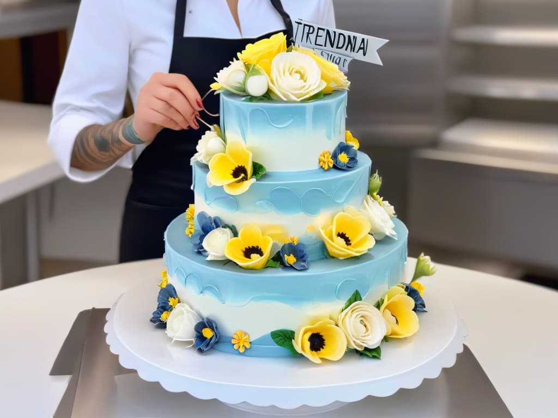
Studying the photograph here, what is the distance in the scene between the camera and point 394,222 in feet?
3.87

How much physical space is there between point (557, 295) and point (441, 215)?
1.62 meters

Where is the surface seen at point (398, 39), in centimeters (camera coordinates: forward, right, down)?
(297, 49, -70)

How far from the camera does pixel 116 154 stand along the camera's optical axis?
5.00 feet

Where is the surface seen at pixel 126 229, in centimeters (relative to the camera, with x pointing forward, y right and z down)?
(174, -37, 5)

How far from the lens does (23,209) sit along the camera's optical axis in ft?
9.07

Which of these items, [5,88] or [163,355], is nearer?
[163,355]

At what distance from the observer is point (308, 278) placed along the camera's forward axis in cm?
94

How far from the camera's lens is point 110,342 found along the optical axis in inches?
39.8

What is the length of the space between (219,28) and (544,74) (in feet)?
5.96

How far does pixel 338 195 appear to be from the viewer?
3.28ft

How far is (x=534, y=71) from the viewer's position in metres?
2.94

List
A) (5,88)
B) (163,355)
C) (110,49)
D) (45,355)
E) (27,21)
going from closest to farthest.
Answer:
(163,355), (45,355), (110,49), (27,21), (5,88)

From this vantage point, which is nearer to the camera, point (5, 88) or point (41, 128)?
point (41, 128)

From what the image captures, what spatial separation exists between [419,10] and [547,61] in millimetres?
562

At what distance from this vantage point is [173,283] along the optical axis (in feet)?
3.46

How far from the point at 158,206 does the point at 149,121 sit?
0.50 metres

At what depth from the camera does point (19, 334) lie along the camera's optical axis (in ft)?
4.14

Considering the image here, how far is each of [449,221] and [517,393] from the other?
6.62ft

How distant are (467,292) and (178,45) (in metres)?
0.80

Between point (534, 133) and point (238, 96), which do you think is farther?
point (534, 133)

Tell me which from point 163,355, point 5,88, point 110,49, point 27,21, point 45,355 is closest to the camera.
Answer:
point 163,355

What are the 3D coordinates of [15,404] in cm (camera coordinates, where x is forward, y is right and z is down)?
(104, -38, 28)
